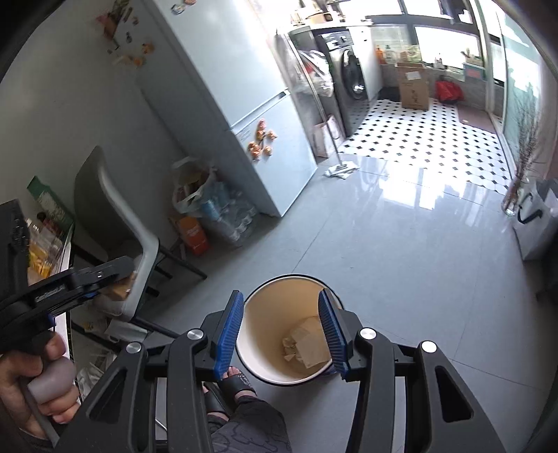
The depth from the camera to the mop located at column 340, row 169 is 124.8 centimeters.
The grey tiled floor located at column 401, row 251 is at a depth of 81.3 centimeters.
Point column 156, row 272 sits 132.5 centimeters from the camera.
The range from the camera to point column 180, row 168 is 105.0 centimeters.
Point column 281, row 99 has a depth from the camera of 89.9 centimeters.
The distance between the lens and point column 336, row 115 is 126.8 centimeters.
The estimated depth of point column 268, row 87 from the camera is 81.9 centimeters.
